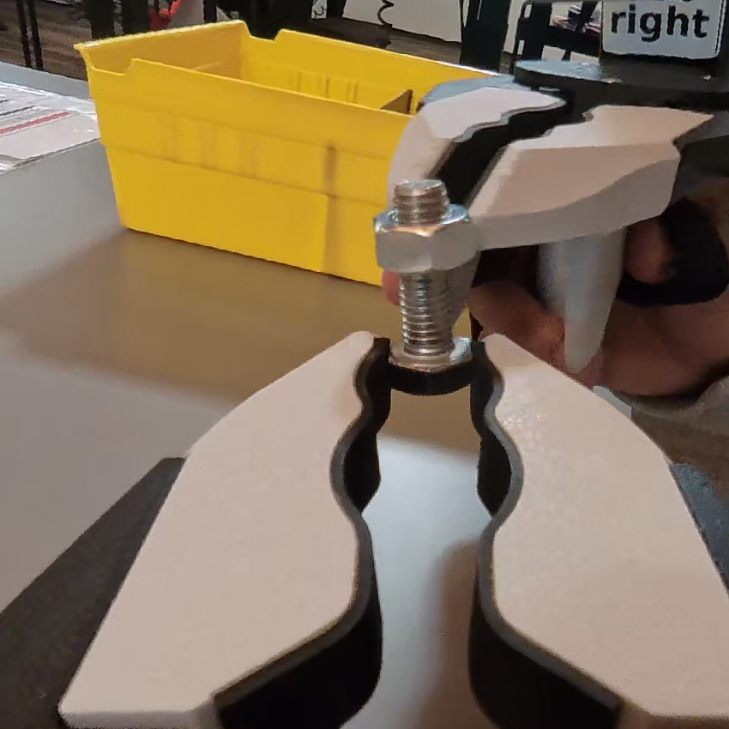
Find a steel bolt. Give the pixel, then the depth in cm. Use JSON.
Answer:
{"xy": [422, 289], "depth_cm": 11.9}

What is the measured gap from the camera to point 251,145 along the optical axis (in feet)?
1.273

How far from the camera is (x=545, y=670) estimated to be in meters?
0.065

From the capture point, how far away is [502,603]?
7.2cm

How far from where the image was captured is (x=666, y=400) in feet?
0.884

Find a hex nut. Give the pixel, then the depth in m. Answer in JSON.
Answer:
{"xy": [420, 236], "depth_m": 0.112}

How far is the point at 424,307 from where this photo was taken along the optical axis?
0.121 meters

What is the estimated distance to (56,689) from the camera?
0.068m

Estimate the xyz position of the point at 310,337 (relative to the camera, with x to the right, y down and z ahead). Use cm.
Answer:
(-2.5, -1.3, 36.1)

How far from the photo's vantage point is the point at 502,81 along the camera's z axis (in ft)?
0.709

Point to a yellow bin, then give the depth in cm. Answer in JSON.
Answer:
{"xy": [232, 154], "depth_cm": 39.4}

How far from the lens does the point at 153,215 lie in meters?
0.436
